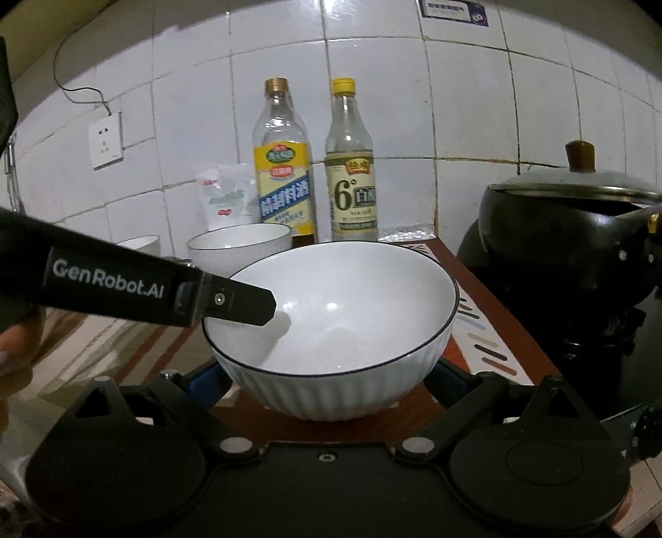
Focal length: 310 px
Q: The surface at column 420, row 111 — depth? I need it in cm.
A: approximately 39.2 centimeters
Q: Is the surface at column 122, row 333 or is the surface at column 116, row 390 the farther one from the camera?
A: the surface at column 122, row 333
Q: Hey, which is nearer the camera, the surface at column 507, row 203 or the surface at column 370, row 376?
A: the surface at column 370, row 376
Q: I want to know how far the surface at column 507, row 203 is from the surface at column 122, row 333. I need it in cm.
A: approximately 41.3 centimeters
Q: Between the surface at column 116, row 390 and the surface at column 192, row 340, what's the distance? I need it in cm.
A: approximately 18.1 centimeters
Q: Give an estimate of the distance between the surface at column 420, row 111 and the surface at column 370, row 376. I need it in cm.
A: approximately 43.9 centimeters
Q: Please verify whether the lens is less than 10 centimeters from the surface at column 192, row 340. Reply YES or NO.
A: NO
